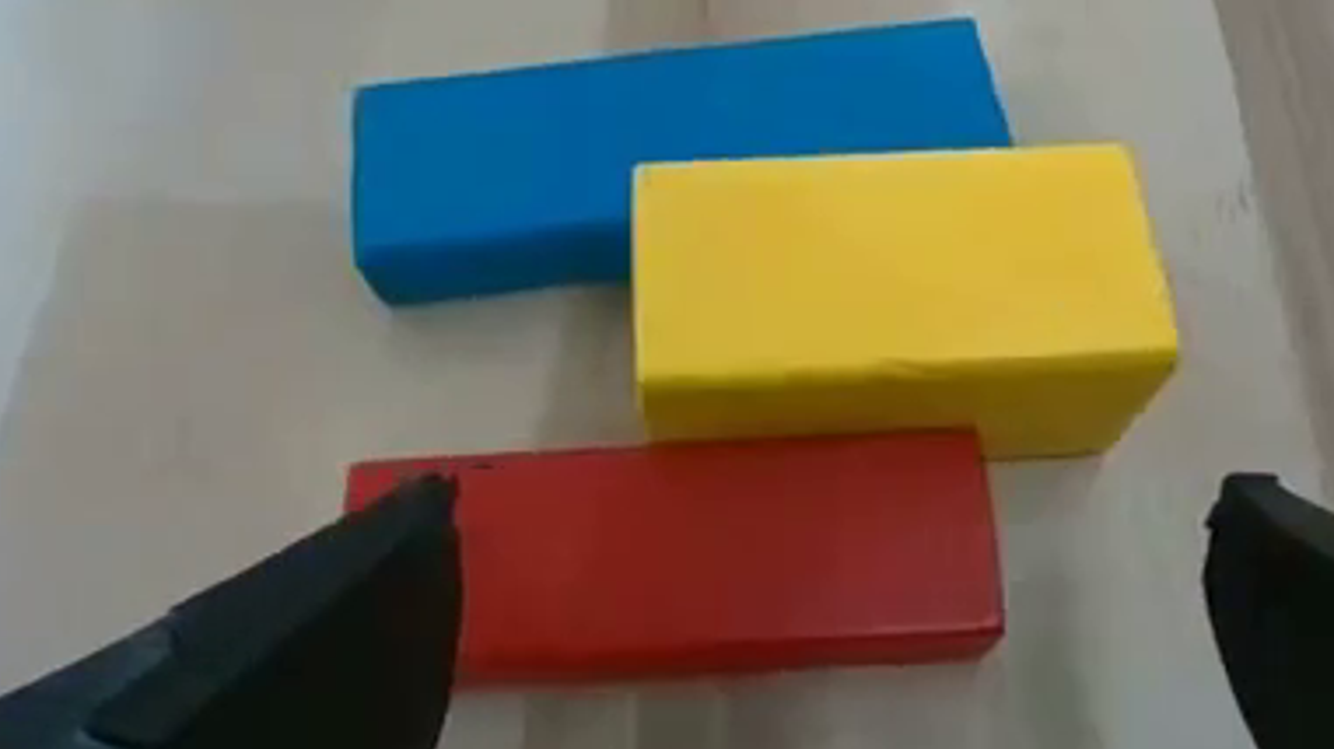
To help a person at the camera spot the yellow block @ (x=905, y=292), should I tell them it's right or left of the red block @ (x=695, y=558)?
right
Which side border of the image, right or left, has more space between it and the yellow block @ (x=905, y=292)?
left
Cropping away the lower part of the picture bit by bit, which of the blue block @ (x=498, y=155) or the yellow block @ (x=905, y=292) is the last to remain?
the blue block
